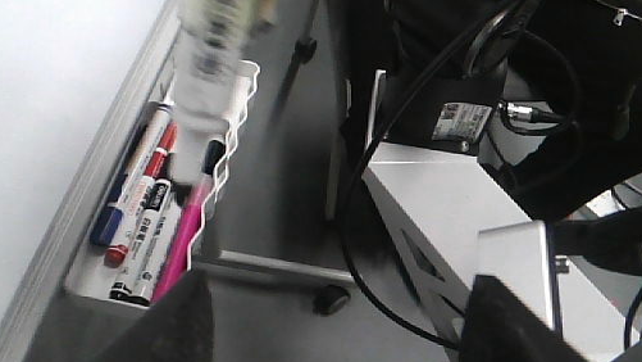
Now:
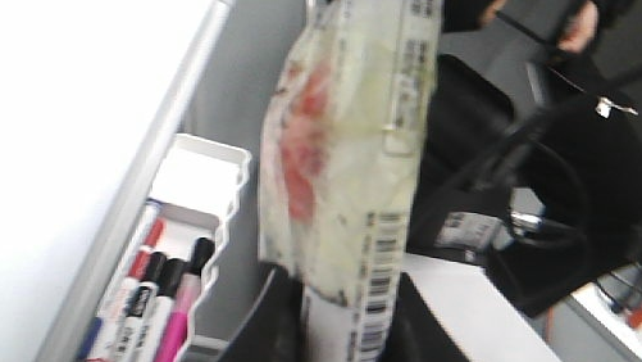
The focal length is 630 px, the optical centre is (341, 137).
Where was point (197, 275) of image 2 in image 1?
[210, 174]
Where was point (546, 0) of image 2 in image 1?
out of view
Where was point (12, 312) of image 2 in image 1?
[28, 180]
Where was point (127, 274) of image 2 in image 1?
[144, 172]
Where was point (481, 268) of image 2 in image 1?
[475, 158]
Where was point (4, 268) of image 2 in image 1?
[18, 142]
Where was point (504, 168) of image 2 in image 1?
[493, 56]
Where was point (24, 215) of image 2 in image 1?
[34, 96]
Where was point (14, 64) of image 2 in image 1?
out of view
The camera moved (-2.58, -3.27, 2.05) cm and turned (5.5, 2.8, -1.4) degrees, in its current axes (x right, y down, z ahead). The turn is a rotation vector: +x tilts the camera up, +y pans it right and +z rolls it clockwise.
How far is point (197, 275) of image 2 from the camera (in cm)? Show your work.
In image 1: (210, 174)
Lens distortion: small
With the camera's turn undone = (210, 174) rotated by (-5.5, -2.8, 1.4) degrees = (174, 232)
Shift in y = 232 − 275 = -43 px
Pixels from centre = 232 − 137 = 95 px
Depth = (focal length × move down − pixels from centre × move ahead) ÷ shift = (630 × (-3.27) − 95 × 2.05) ÷ (-43) = (-2060.1 − 194.75) ÷ (-43) = -2254.85 ÷ (-43) = 52.4 cm
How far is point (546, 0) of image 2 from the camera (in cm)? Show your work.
In image 1: out of view, so can't triangulate
Depth ≈ 44.1 cm
